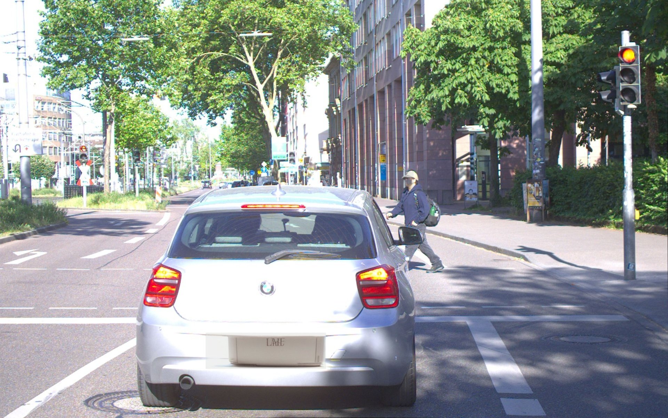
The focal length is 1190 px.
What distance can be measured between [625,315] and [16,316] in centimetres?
664

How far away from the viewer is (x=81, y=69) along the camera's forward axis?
61.6 meters

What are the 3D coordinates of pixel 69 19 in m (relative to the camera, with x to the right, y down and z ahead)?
(-13.12, -9.19, 59.57)

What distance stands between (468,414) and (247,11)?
237 ft

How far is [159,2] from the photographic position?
6154 cm

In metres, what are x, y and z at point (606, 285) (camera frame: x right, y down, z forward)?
(3.80, 1.11, 16.49)

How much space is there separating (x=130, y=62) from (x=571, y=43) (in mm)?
30223

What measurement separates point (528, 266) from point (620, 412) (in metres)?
12.7

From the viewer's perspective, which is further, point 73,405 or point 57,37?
point 57,37

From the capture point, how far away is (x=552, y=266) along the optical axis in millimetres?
20184

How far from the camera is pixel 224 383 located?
22.8 feet

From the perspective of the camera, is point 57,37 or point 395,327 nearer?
point 395,327

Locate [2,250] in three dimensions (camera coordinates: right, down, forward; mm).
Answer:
(-6654, 915, 24078)

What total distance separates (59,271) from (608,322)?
9.47 meters

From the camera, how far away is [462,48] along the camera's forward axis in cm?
4042

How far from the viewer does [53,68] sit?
6427cm

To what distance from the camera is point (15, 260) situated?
21461mm

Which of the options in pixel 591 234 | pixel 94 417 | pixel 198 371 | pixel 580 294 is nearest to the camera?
pixel 198 371

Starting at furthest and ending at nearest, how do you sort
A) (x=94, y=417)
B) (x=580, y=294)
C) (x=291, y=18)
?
(x=291, y=18), (x=580, y=294), (x=94, y=417)

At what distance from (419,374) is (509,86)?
97.4 feet

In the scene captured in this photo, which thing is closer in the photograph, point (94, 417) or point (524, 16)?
point (94, 417)

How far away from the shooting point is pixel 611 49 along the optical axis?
37152 mm

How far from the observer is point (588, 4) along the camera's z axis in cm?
3944
